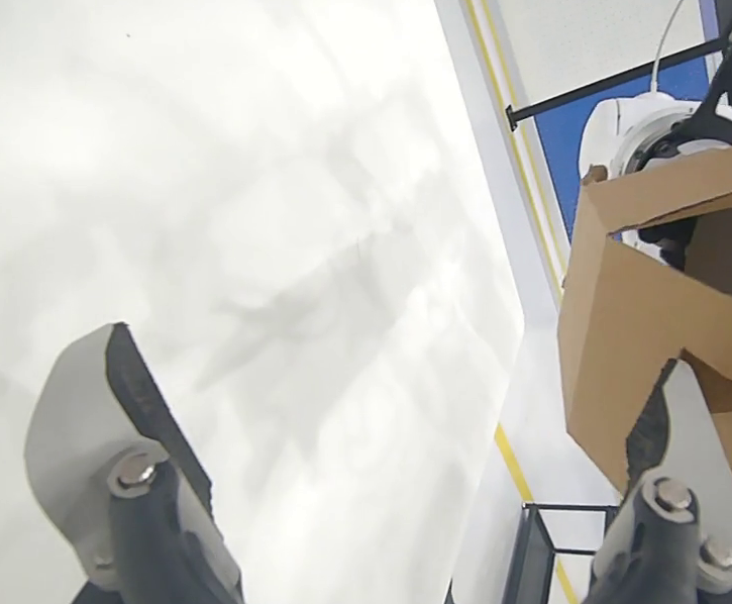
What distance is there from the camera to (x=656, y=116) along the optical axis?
1.011 feet

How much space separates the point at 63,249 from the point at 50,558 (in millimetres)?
114

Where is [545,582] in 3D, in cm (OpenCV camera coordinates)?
(79.2, 124.2, 197.5)

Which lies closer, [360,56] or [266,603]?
[266,603]

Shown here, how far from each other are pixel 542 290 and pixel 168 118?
3.039 metres

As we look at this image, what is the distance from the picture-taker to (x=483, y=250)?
0.610m

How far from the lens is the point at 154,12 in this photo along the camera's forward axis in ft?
0.828

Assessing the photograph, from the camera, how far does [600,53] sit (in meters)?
2.551

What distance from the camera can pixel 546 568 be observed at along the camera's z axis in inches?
79.65

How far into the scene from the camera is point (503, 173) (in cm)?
280.7

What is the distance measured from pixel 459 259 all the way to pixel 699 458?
0.466 metres

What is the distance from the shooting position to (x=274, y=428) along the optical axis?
27.5 centimetres

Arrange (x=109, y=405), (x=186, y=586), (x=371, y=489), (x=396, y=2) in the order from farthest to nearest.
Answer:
(x=396, y=2) → (x=371, y=489) → (x=109, y=405) → (x=186, y=586)

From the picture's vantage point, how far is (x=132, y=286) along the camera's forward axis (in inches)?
8.62

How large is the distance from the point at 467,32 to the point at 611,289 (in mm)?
2995

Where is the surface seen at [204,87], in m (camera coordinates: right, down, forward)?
(-0.086, -0.114, 0.272)

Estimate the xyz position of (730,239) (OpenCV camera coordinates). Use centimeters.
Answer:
(13.5, -2.4, 16.6)

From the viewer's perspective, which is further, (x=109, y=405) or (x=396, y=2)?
(x=396, y=2)

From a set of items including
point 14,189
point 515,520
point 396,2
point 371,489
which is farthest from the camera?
point 515,520

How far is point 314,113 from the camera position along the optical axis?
0.353m

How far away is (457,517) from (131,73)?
42.5cm

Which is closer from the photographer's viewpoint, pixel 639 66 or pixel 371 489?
pixel 371 489

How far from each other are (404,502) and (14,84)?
13.46 inches
